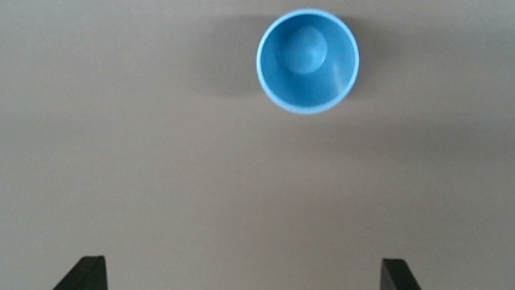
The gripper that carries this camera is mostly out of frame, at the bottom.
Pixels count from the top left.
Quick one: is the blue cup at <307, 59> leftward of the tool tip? no
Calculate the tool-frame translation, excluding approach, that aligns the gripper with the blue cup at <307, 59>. 4.4 centimeters to the right, 8.5 centimeters up
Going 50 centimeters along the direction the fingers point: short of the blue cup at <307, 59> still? no
